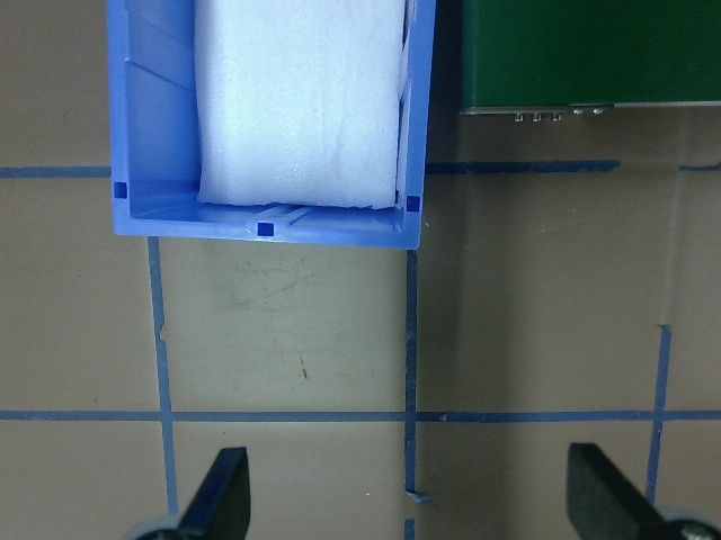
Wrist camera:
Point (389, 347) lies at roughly 498 mm from the camera.
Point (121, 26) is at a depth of 321 mm.
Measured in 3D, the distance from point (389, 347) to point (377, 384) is 39 mm.
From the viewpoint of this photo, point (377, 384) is 505 mm away.
